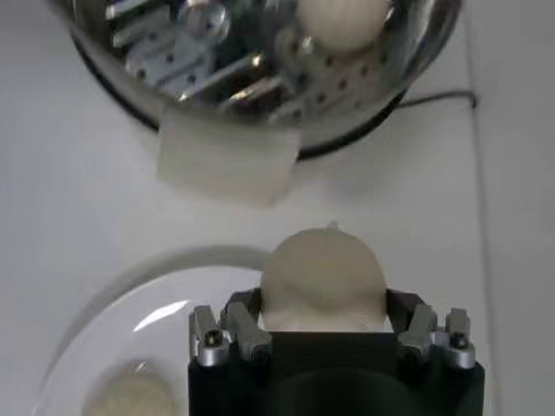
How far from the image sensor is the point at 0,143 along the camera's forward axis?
1.432ft

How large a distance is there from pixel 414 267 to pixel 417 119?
211mm

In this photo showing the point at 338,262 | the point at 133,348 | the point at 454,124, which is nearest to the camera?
the point at 338,262

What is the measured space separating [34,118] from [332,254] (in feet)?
1.34

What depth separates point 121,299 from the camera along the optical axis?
0.40 metres

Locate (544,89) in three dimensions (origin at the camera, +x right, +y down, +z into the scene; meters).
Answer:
(0.376, -0.166, 0.490)

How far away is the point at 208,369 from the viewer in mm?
143

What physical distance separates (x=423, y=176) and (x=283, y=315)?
14.36 inches

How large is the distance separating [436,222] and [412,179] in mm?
67

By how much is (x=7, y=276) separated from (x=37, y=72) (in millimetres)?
238

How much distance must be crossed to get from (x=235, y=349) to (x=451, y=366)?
0.09 meters

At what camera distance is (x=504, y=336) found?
45.1 cm

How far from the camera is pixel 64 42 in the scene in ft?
1.55

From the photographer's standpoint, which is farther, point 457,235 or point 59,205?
point 457,235

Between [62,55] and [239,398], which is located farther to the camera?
[62,55]

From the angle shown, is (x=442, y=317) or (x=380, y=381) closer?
(x=380, y=381)

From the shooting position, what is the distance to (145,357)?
39.9 cm

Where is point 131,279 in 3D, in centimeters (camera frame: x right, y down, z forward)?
(-16.0, 7.9, 42.0)

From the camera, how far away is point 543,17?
0.49 meters

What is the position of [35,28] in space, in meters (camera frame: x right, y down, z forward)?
(-0.292, -0.217, 0.471)

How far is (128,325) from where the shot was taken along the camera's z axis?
397 millimetres

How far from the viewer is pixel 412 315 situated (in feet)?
0.58

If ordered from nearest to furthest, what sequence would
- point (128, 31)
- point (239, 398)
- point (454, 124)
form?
point (239, 398), point (128, 31), point (454, 124)
